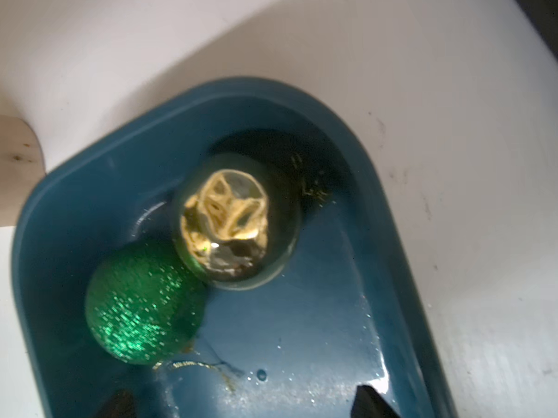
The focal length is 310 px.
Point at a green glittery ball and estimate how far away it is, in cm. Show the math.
Location: (144, 296)
Endpoints: (107, 258), (181, 350)
Span in pixels = √((181 − 107)² + (350 − 258)²) = 118 px
Physical span ≈ 5.7 cm
Depth = focal length × physical span ÷ span in pixels = 310 × 5.7 ÷ 118 = 15.0 cm
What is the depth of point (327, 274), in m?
0.16
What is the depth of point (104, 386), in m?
0.17
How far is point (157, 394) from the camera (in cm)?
20.0
